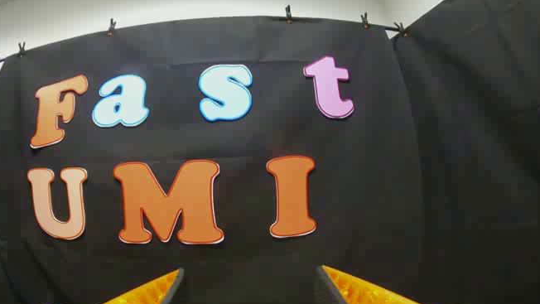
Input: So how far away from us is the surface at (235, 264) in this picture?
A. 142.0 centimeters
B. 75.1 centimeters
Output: B
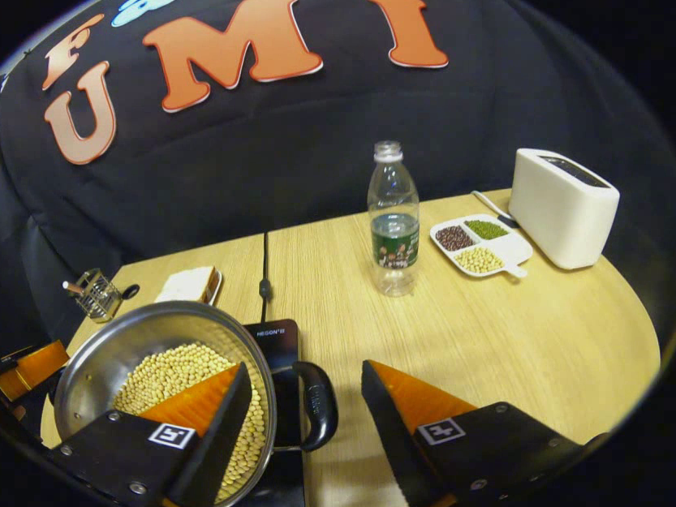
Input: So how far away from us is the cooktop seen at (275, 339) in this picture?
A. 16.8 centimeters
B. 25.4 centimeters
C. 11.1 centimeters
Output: B
